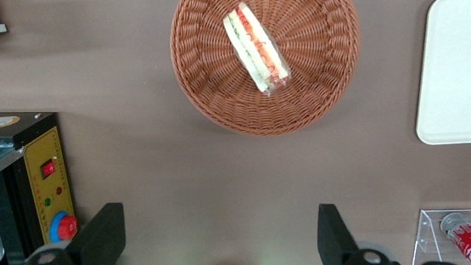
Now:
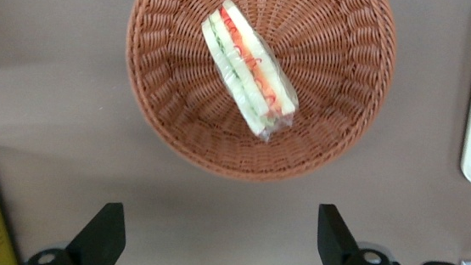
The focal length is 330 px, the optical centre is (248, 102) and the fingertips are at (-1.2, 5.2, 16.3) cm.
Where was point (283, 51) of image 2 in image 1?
[281, 40]
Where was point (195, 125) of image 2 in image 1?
[216, 95]
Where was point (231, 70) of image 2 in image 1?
[244, 50]
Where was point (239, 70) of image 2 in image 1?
[250, 49]
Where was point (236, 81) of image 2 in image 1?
[248, 57]
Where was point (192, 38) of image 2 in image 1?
[215, 30]
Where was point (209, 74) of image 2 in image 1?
[227, 56]
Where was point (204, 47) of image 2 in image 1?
[224, 37]
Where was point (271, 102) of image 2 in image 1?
[272, 70]
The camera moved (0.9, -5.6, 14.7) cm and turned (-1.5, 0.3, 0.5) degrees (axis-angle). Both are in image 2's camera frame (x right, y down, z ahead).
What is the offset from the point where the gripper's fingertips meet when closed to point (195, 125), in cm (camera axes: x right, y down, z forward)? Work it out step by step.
Same point in image 1: (216, 95)
Lens distortion: small
With the camera's turn undone = (216, 95) rotated by (1.5, -0.3, -0.5) degrees = (214, 87)
Disparity in y = 87 - 125 = -38 px
Pixels from centre = 87 - 102 = -15 px
Depth = (focal length * move down - pixels from centre * move ahead) / disparity = (330 * (-5.6) - (-15) * 14.7) / (-38) = (-1848 - (-220.5)) / (-38) = -1627.5 / (-38) = 42.8 cm
Right of the camera = (x - centre x) * depth / focal length = (195 - 248) * 42.8 / 330 = -6.9 cm
Down from the camera = (y - centre y) * depth / focal length = (125 - 102) * 42.8 / 330 = 3.0 cm
From the fingertips = (right, down, depth) - fingertips = (-6.9, 3.0, 42.8) - (-1.2, 5.2, 16.3) = (-5.7, -2.2, 26.5) cm
Between the fingers? no
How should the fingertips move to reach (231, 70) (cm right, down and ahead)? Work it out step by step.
Same point in image 1: (244, 50)
Lens distortion: small
With the camera's turn undone = (244, 50) rotated by (1.5, -0.3, -0.5) degrees = (242, 41)
Disparity in y = 41 - 70 = -29 px
Pixels from centre = 41 - 102 = -61 px
Depth = (focal length * move down - pixels from centre * move ahead) / disparity = (330 * (-5.6) - (-61) * 14.7) / (-29) = (-1848 - (-896.7)) / (-29) = -951.3 / (-29) = 32.8 cm
Right of the camera = (x - centre x) * depth / focal length = (231 - 248) * 32.8 / 330 = -1.7 cm
Down from the camera = (y - centre y) * depth / focal length = (70 - 102) * 32.8 / 330 = -3.2 cm
From the fingertips = (right, down, depth) - fingertips = (-1.7, -3.2, 32.8) - (-1.2, 5.2, 16.3) = (-0.5, -8.4, 16.5) cm
Between the fingers? no
